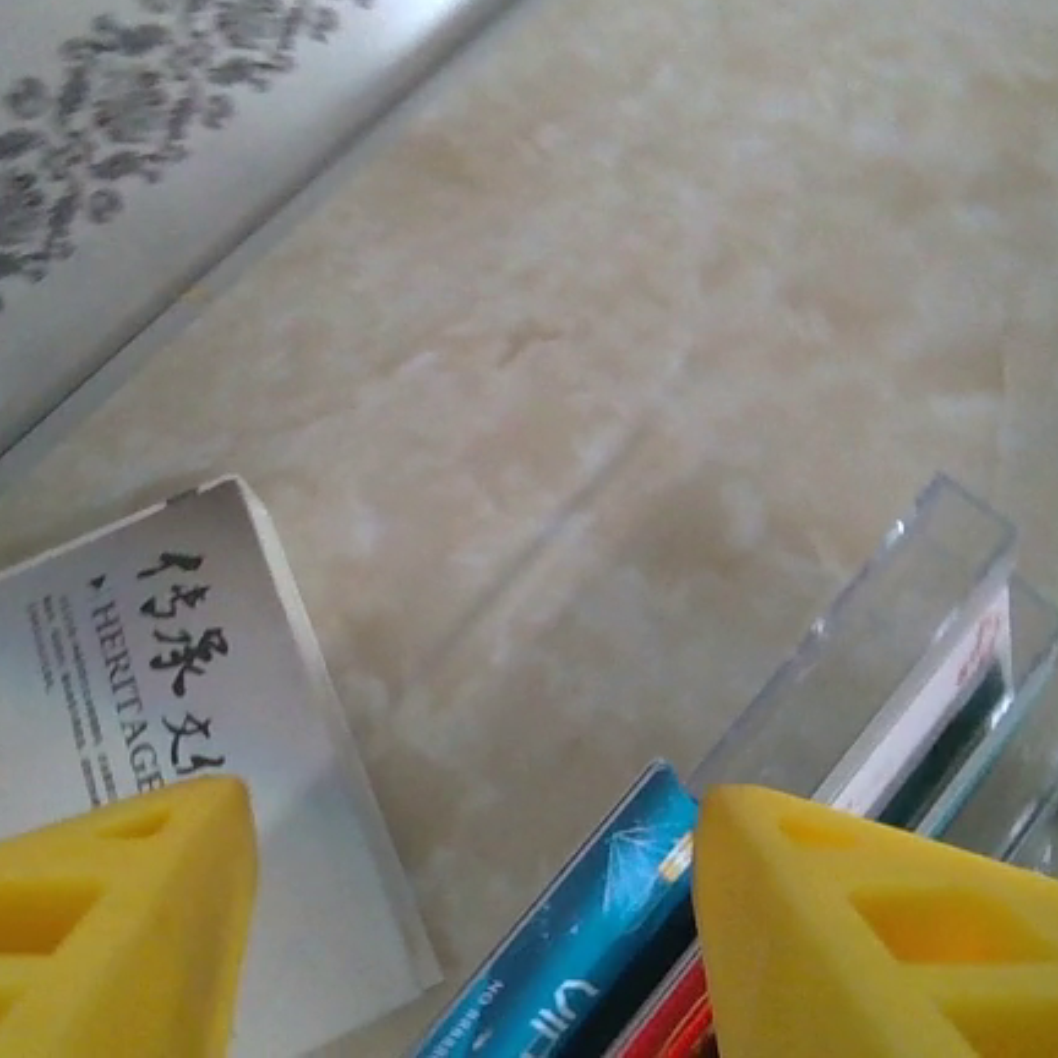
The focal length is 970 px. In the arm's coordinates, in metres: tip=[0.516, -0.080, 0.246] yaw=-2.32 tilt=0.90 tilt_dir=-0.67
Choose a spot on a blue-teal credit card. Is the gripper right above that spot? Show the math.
Blue-teal credit card: pixel (527, 1002)
Where the gripper would land: (531, 885)
Gap right in the image ~ -0.002 m
Gap up in the image ~ -0.023 m
Image right, in the arm's axes = (cos(yaw), sin(yaw)) = (cos(-2.32), sin(-2.32)) = (-0.681, -0.732)
Image up, in the arm's axes = (-sin(yaw), cos(yaw)) = (0.732, -0.681)
Move = gap right * image right + gap up * image up = -0.002 * (-0.681, -0.732) + (-0.023) * (0.732, -0.681) = (-0.015, 0.017) m
Target = tip + move = (0.516, -0.080) + (-0.015, 0.017) = (0.501, -0.063) m
Length of the move = sqrt((-0.015)**2 + 0.017**2) = 0.023 m
Lined up (within 0.02 m)? 0.023 >= 0.02, so no
